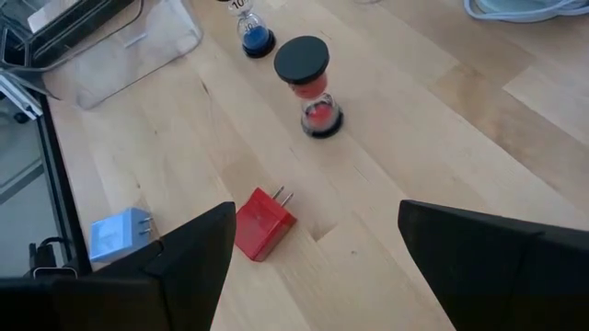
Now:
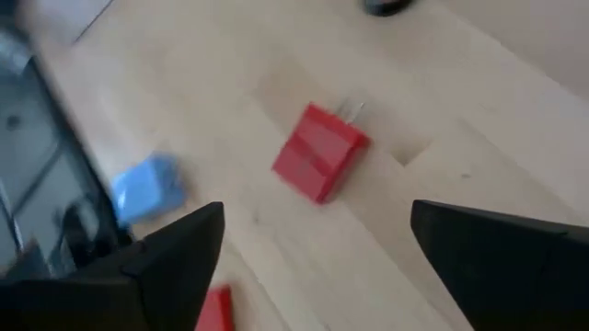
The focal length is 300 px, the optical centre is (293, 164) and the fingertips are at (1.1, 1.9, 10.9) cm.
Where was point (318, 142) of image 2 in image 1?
[259, 215]
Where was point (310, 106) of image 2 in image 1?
[257, 189]
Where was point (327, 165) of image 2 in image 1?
[262, 233]
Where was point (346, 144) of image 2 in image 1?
[278, 219]
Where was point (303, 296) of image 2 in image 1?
out of view
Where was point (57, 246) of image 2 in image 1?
[30, 271]
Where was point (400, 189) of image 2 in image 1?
[311, 257]
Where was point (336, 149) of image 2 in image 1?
[271, 222]
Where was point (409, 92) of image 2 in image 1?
[325, 190]
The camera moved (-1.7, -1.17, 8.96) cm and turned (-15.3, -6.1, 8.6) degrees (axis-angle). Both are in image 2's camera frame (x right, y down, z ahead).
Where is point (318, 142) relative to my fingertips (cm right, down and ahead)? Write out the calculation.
In image 1: (259, 215)
Lens distortion: small
With the camera's turn undone = (259, 215) rotated by (15.3, 6.1, -8.6) degrees = (293, 137)
Parallax in x = 293 − 318 = -25 px
Pixels from centre = 293 − 293 = 0 px
Depth = (focal length × move right − pixels from centre × move ahead) / parallax = (300 × (-1.7) − 0 × 8.96) / (-25) = (-510 − 0) / (-25) = -510 / (-25) = 20.4 cm
Right of the camera = (x − centre x) × depth / focal length = (318 − 293) × 20.4 / 300 = 1.7 cm
Down from the camera = (y − centre y) × depth / focal length = (142 − 164) × 20.4 / 300 = -1.5 cm
From the fingertips = (right, down, depth) − fingertips = (1.7, -1.5, 20.4) − (1.1, 1.9, 10.9) = (0.6, -3.4, 9.5) cm
Between the fingers? no
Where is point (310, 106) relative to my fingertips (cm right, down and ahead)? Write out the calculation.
In image 1: (257, 189)
Lens distortion: small
With the camera's turn undone = (257, 189) rotated by (15.3, 6.1, -8.6) degrees = (287, 111)
Parallax in x = 287 − 310 = -23 px
Pixels from centre = 287 − 293 = -6 px
Depth = (focal length × move right − pixels from centre × move ahead) / parallax = (300 × (-1.7) − (-6) × 8.96) / (-23) = (-510 − (-53.76)) / (-23) = -456.24 / (-23) = 19.8 cm
Right of the camera = (x − centre x) × depth / focal length = (310 − 293) × 19.8 / 300 = 1.1 cm
Down from the camera = (y − centre y) × depth / focal length = (106 − 164) × 19.8 / 300 = -3.8 cm
From the fingertips = (right, down, depth) − fingertips = (1.1, -3.8, 19.8) − (1.1, 1.9, 10.9) = (0.0, -5.7, 8.9) cm
Between the fingers? no
